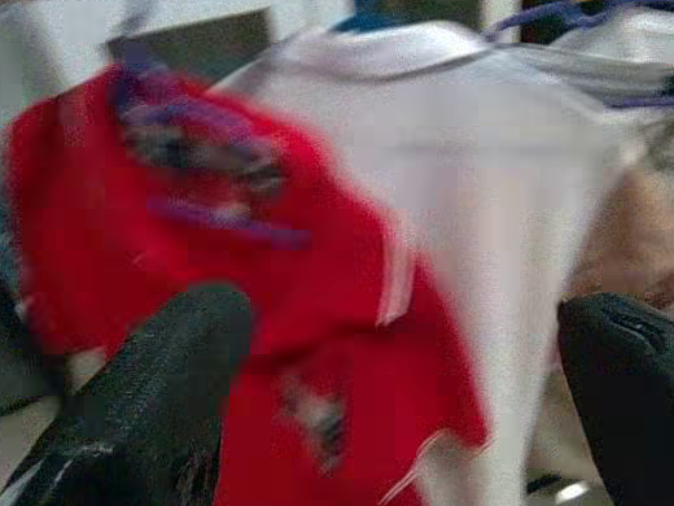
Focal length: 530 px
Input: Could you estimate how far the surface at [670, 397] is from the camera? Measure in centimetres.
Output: 6.7 cm
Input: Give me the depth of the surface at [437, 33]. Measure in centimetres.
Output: 33.3 cm
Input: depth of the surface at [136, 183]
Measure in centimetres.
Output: 36.8 cm
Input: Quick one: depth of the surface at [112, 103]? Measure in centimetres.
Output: 34.7 cm
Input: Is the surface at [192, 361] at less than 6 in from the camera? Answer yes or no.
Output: yes
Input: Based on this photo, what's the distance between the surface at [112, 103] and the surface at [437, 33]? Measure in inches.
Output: 8.3 in
